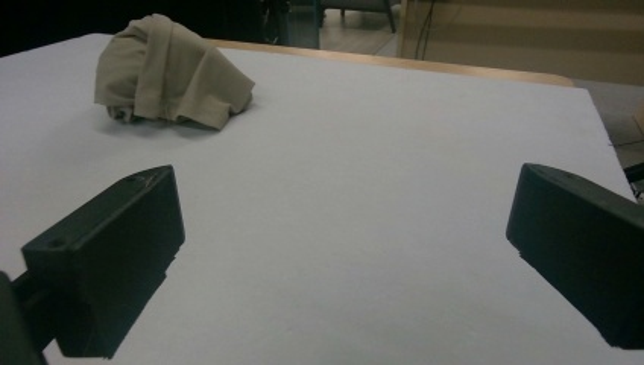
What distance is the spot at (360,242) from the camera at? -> 192 millimetres
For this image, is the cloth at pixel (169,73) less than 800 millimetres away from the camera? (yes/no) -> Yes
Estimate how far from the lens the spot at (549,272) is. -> 77 millimetres
